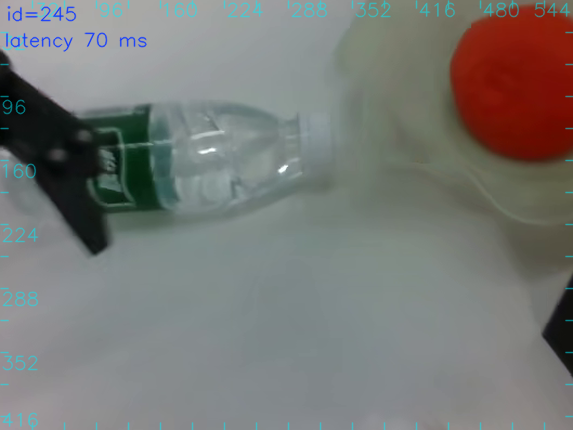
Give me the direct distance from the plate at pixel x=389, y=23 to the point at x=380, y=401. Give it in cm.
23.6
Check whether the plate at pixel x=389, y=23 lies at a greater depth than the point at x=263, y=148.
yep
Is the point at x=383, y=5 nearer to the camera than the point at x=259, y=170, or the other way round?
point at x=259, y=170
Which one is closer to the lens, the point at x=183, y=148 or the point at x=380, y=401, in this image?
point at x=380, y=401
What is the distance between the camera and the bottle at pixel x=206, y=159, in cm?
34.6
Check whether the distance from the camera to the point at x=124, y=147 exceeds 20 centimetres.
yep
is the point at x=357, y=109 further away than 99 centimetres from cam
nope
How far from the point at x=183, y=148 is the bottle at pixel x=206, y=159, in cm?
1.3
